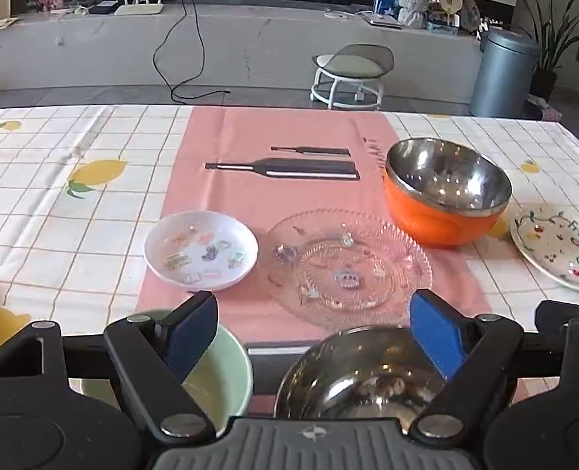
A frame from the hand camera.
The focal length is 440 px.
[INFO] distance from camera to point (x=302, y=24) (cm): 158.0
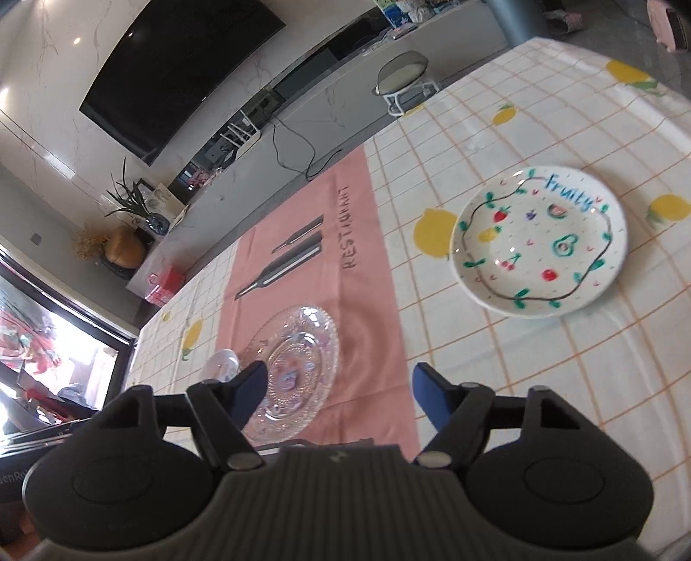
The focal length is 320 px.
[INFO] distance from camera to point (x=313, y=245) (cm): 40.9
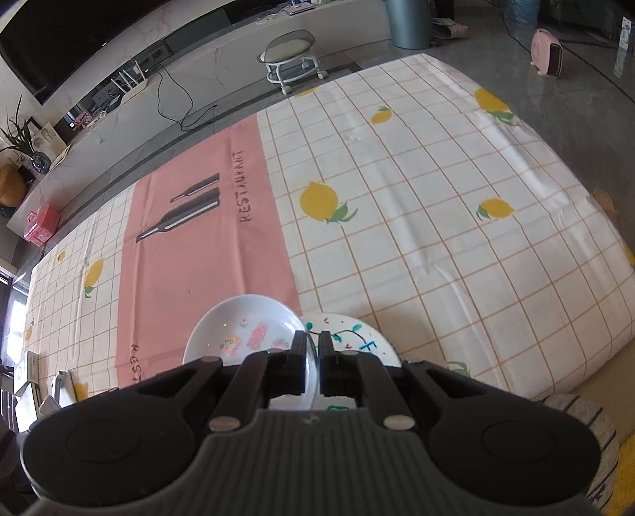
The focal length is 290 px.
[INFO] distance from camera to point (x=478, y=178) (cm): 32.0
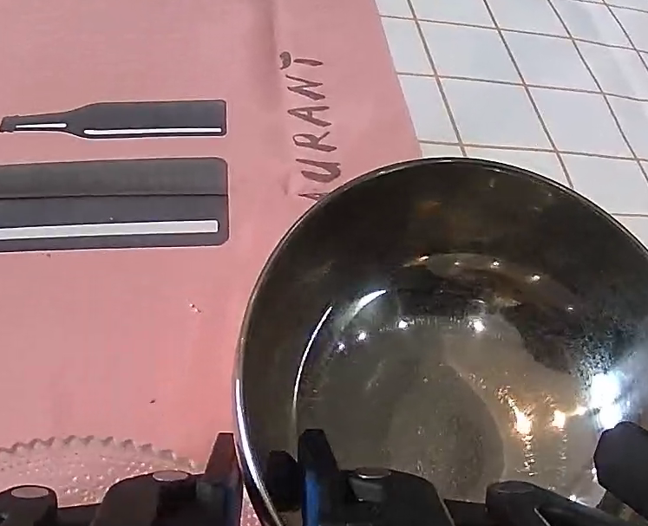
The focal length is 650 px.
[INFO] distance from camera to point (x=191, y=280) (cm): 22.4
